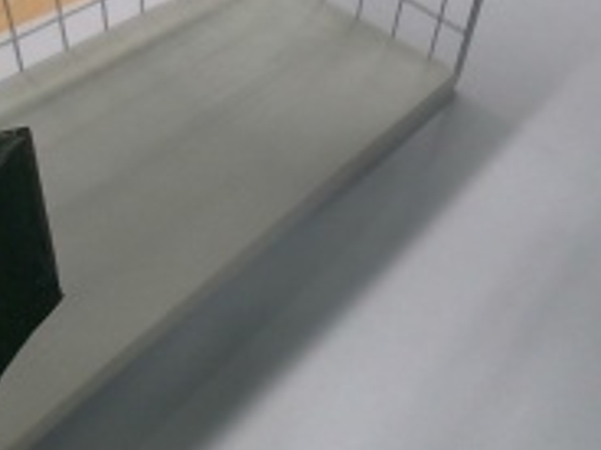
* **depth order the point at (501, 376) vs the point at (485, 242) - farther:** The point at (485, 242).
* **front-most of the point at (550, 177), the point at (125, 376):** The point at (125, 376).
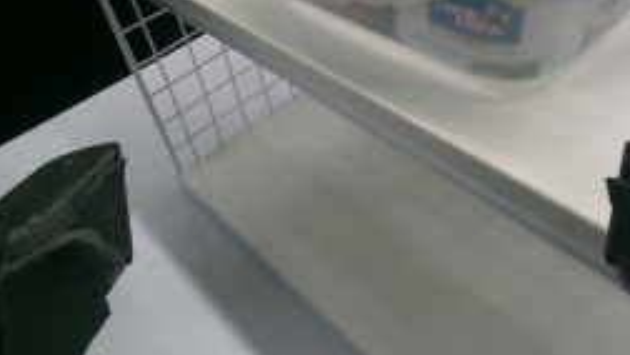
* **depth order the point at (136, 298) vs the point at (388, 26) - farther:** The point at (136, 298).
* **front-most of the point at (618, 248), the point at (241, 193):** The point at (618, 248).
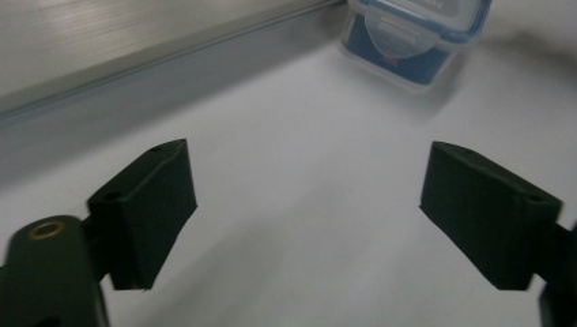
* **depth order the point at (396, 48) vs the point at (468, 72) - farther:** The point at (468, 72).
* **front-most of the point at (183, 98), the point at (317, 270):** The point at (317, 270).
